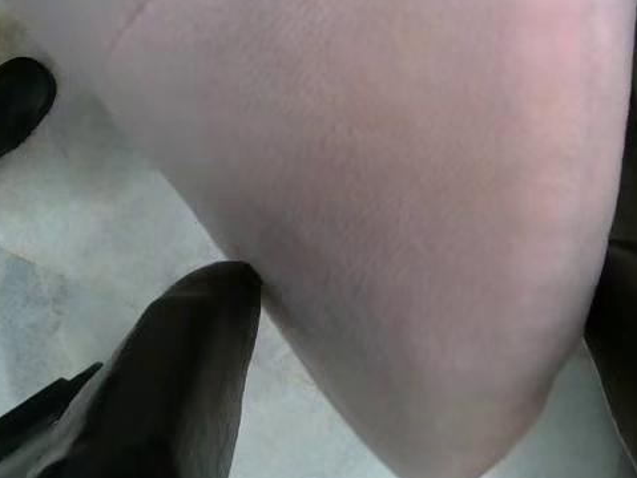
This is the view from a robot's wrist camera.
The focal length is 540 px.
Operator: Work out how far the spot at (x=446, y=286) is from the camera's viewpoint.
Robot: It's about 71 mm away.
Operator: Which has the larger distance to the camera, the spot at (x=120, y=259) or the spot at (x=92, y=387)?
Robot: I think the spot at (x=120, y=259).
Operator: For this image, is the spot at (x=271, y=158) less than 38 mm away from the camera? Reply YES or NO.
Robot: NO
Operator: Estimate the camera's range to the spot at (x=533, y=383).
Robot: Somewhere near 81 mm.
